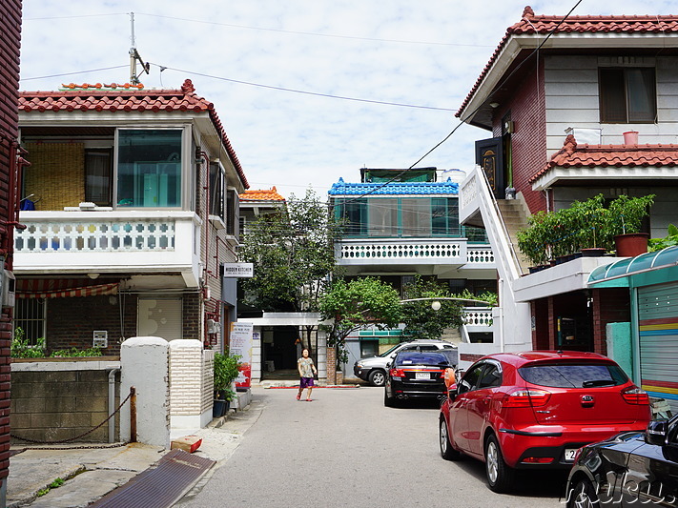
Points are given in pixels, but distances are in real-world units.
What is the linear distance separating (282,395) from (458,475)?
1671 centimetres

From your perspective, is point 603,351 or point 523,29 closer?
point 603,351

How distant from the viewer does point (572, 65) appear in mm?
20289

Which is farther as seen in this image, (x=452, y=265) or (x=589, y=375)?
(x=452, y=265)

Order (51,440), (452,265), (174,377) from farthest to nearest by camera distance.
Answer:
(452,265) → (174,377) → (51,440)

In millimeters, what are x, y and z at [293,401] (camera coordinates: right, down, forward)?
(-1393, 4501, 23444)

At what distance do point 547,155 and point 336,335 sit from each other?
14469mm

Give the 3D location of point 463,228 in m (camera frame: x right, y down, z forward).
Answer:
(5.75, -1.18, 35.33)

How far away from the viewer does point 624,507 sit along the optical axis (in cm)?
548

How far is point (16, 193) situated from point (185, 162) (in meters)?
8.06

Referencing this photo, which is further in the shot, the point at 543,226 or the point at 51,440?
the point at 543,226

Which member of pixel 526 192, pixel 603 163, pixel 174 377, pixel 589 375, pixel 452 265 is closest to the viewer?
pixel 589 375

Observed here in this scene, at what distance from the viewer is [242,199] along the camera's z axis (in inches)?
1480

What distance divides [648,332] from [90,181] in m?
12.3

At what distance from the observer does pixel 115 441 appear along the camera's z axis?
40.5 ft

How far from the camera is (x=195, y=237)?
55.1 feet

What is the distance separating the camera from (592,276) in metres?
13.3

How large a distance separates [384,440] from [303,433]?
6.88 feet

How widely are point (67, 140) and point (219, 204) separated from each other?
485 centimetres

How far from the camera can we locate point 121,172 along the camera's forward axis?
16506 mm

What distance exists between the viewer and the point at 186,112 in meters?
16.4

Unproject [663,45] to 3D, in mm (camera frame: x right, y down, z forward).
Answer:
(8278, -5332, 19524)

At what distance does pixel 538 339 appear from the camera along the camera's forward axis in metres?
17.5
